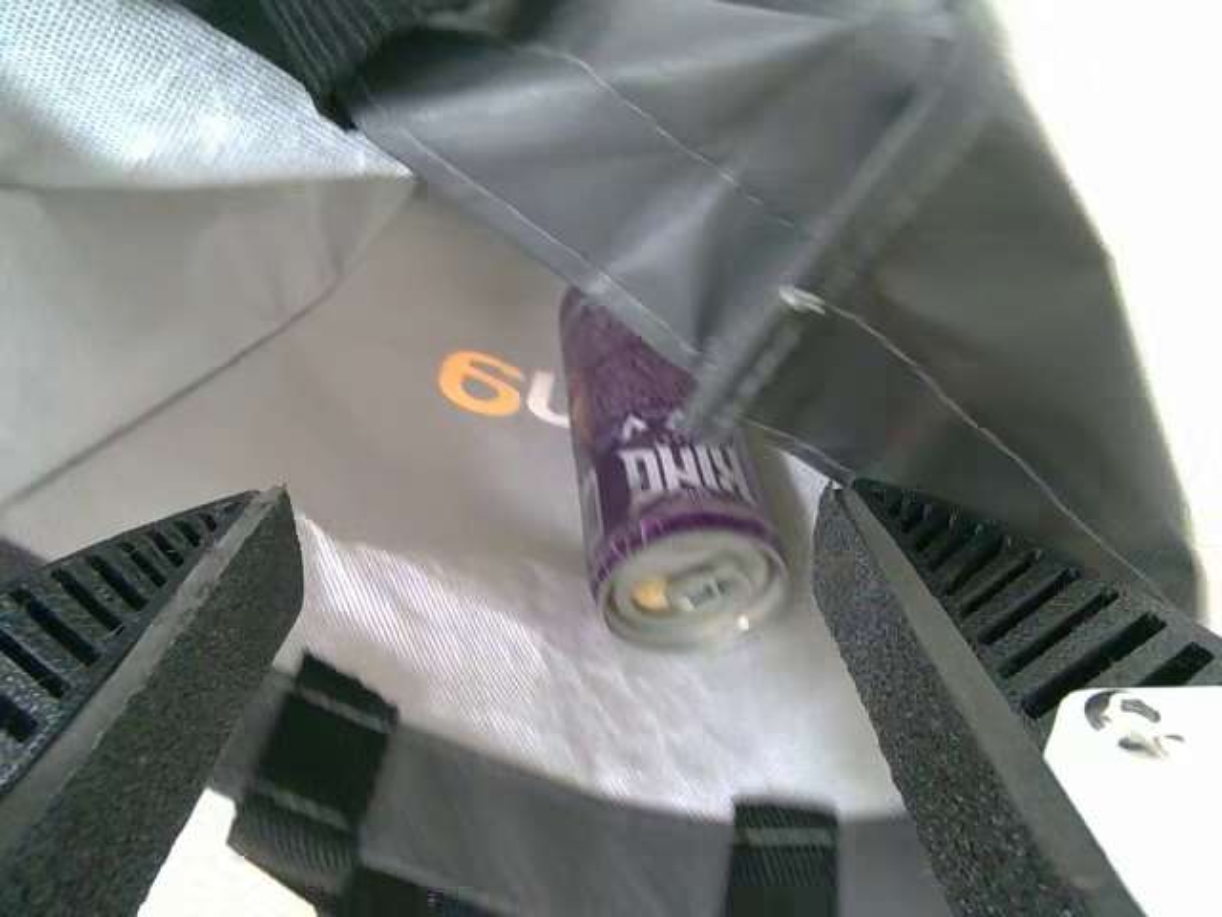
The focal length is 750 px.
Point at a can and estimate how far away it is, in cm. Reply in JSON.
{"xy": [657, 447], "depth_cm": 23.8}
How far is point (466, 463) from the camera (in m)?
0.270
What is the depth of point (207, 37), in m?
0.146
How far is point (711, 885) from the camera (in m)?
0.185
